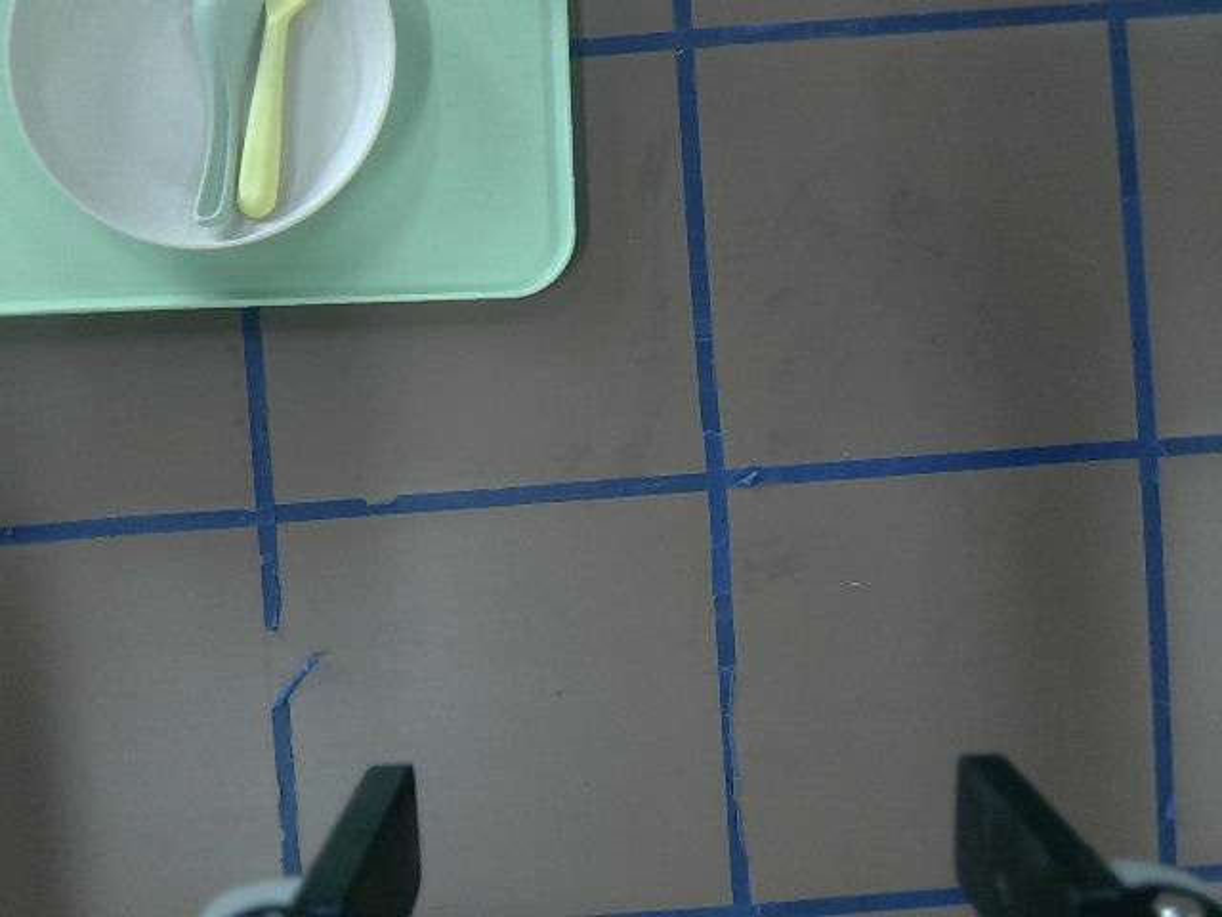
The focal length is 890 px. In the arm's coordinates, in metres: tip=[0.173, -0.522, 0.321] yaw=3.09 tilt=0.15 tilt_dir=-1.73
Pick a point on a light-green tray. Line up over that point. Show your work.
Light-green tray: pixel (455, 211)
Where the gripper would land: (634, 594)
Error right in the image: about -0.093 m
Error up in the image: about 0.208 m
Image right, in the arm's axes = (cos(yaw), sin(yaw)) = (cos(3.09), sin(3.09)) = (-0.999, 0.052)
Image up, in the arm's axes = (-sin(yaw), cos(yaw)) = (-0.052, -0.999)
Move = error right * image right + error up * image up = -0.093 * (-0.999, 0.052) + 0.208 * (-0.052, -0.999) = (0.082, -0.213) m
New position = tip + move = (0.173, -0.522) + (0.082, -0.213) = (0.255, -0.735) m
Distance to move = sqrt(0.082^2 + (-0.213)^2) = 0.228 m
Already lined up (within 0.02 m)? 0.228 >= 0.02, so no
